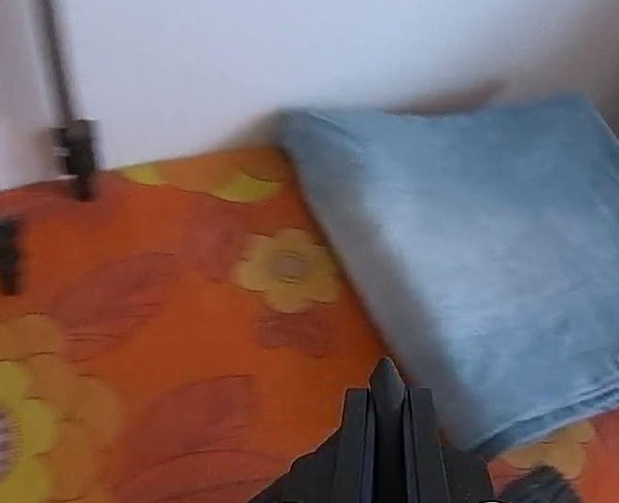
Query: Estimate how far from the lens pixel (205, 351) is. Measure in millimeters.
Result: 298 millimeters from the camera.
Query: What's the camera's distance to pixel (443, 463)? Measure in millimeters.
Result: 89 millimeters or so.
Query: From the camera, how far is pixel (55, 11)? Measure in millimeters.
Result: It's about 266 millimeters away.
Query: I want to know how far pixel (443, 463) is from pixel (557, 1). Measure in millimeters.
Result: That's roughly 445 millimeters.
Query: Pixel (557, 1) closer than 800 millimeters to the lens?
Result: yes
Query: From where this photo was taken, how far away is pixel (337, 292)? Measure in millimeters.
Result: 338 millimeters.
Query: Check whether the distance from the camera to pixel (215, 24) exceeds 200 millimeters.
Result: yes
